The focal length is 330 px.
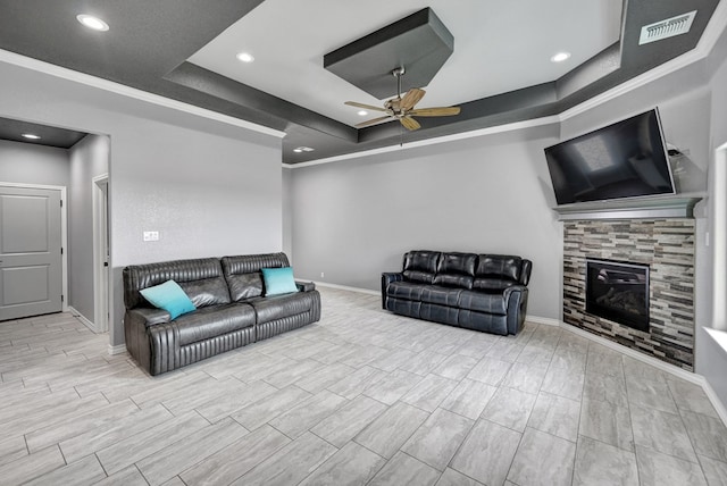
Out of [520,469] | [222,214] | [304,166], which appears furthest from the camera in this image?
[304,166]

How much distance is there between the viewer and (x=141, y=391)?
111 inches

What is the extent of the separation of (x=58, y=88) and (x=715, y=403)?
21.2 ft

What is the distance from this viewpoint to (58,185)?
5.37 m

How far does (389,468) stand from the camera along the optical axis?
6.30 ft

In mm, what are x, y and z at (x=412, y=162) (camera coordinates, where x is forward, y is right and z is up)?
(6145, 931, 1509)

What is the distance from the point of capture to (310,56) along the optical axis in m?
3.43

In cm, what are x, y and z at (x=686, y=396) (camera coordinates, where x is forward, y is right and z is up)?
(271, 269, -128)

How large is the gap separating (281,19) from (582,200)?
12.6 ft

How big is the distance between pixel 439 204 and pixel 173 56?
434 centimetres

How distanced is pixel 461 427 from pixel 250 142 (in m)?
4.61

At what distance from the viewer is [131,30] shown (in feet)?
8.57

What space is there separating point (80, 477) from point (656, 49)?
532 centimetres

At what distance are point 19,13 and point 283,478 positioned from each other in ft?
12.1

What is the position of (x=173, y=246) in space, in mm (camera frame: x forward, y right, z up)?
(4129, -2410, -50)

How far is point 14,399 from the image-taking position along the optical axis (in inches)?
105

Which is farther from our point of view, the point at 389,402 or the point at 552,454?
the point at 389,402

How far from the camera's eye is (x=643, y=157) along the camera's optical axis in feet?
10.1

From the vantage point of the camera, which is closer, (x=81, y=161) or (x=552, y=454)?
(x=552, y=454)

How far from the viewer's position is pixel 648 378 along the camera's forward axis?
3047 millimetres

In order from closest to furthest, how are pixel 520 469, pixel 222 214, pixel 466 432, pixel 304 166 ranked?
pixel 520 469 → pixel 466 432 → pixel 222 214 → pixel 304 166

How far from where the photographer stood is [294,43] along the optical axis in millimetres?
3188

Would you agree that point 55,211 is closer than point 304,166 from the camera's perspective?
Yes
